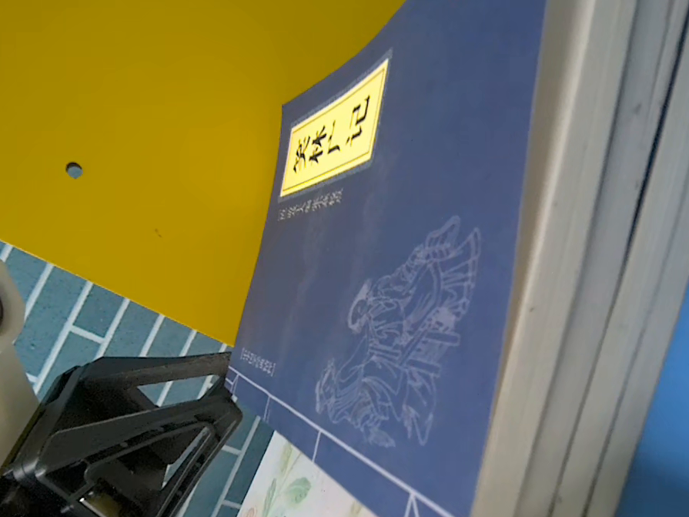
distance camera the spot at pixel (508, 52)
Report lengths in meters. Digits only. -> 0.101
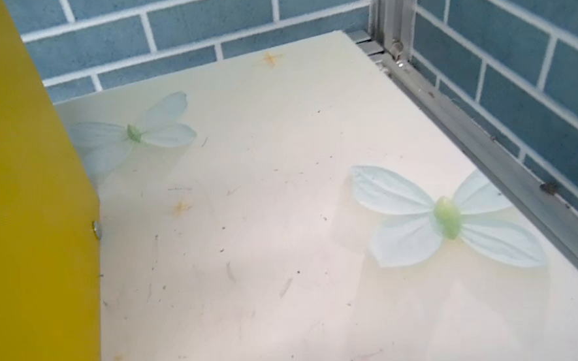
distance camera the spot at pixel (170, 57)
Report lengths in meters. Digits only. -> 0.455
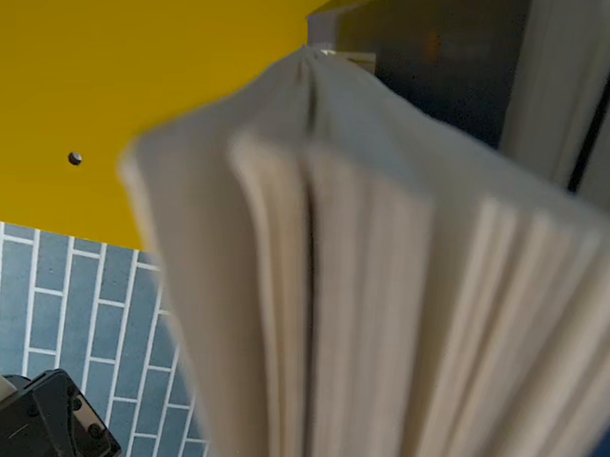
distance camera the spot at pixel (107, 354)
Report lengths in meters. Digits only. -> 0.751
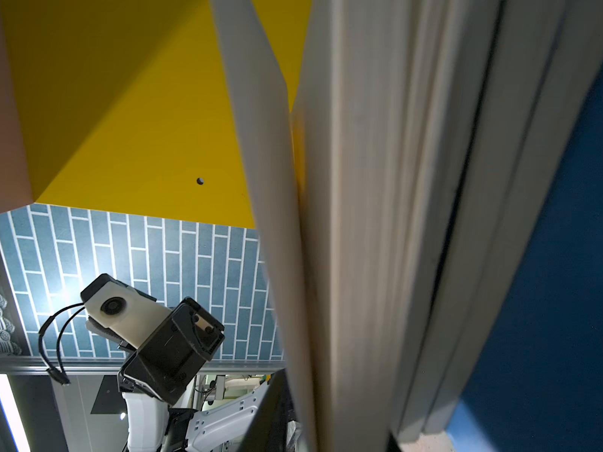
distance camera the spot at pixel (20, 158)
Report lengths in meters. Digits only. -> 0.207
